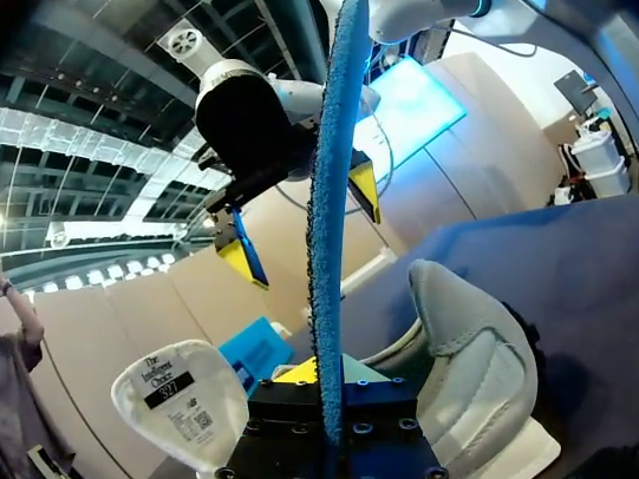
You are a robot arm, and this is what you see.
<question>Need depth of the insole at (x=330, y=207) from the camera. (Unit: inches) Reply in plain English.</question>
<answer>Seen from the camera, the insole at (x=330, y=207) lies at a depth of 2.3 in.</answer>
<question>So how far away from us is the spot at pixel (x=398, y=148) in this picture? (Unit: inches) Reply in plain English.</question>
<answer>The estimated depth of the spot at pixel (x=398, y=148) from the camera is 67.0 in.</answer>
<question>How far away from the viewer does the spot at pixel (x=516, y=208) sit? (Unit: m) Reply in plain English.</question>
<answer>Relative to the camera, the spot at pixel (x=516, y=208) sits at a depth of 1.781 m.</answer>
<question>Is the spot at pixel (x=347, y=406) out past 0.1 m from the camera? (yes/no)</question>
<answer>no</answer>
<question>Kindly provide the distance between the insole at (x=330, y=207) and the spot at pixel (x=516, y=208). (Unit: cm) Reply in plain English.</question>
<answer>The direct distance between the insole at (x=330, y=207) and the spot at pixel (x=516, y=208) works out to 252.3 cm.</answer>
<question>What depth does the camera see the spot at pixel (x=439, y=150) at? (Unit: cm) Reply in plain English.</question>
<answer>From the viewpoint of this photo, the spot at pixel (x=439, y=150) is 187.5 cm away.</answer>
